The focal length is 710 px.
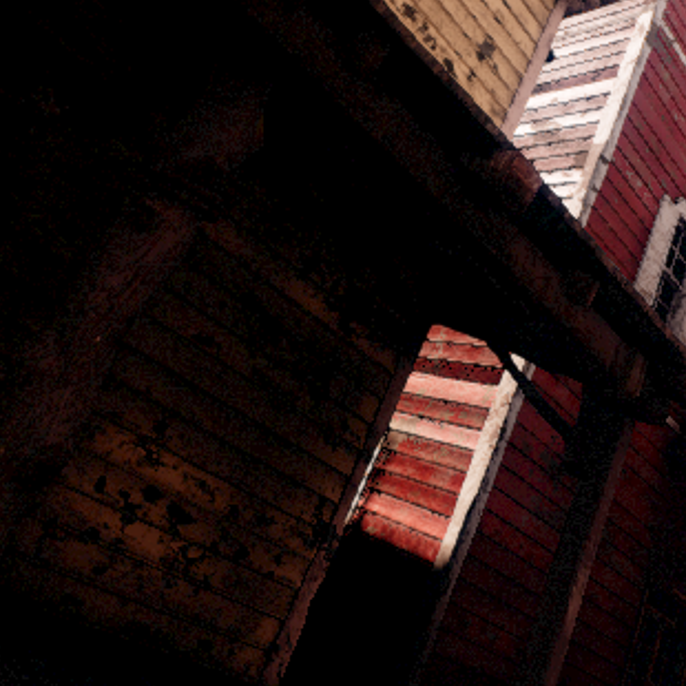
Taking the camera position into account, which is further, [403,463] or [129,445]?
[403,463]

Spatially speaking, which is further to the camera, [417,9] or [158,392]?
[417,9]

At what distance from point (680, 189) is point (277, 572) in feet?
22.3

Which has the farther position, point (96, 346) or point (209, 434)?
point (209, 434)

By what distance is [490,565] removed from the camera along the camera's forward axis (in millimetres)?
6833

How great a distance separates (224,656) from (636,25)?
794cm

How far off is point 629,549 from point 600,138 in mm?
4607

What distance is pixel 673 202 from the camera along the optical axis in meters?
8.65

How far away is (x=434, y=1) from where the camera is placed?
5.73m

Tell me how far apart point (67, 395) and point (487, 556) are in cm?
533

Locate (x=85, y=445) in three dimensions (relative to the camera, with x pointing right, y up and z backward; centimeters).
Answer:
(-151, -59, -420)

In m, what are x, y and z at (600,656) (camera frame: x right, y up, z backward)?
(2.73, -3.28, -8.13)

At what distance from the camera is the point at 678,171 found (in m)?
8.71

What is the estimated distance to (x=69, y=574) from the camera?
423cm

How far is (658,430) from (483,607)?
337 cm

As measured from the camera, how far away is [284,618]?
206 inches

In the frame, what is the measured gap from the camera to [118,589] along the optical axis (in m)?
4.43

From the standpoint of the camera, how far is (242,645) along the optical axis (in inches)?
199

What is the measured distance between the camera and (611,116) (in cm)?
775

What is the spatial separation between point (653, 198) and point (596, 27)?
2.35 metres

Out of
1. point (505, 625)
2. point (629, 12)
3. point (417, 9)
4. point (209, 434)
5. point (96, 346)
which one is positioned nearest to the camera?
point (96, 346)

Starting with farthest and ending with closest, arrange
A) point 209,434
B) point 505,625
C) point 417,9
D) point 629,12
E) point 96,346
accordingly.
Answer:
point 629,12 > point 505,625 > point 417,9 > point 209,434 > point 96,346

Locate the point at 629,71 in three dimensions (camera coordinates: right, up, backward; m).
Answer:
(3.28, 3.12, -7.89)
